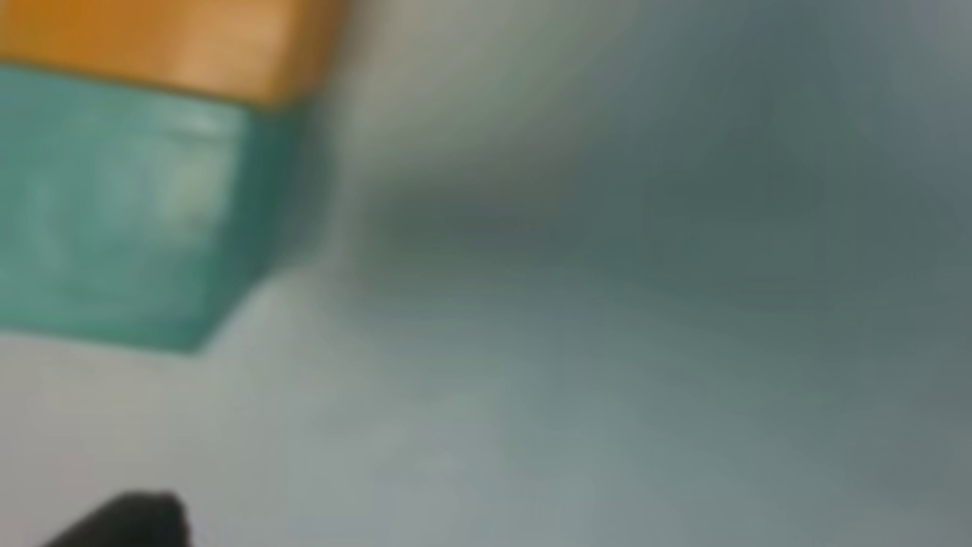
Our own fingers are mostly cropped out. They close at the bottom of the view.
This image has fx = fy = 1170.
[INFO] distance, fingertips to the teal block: 10 cm.
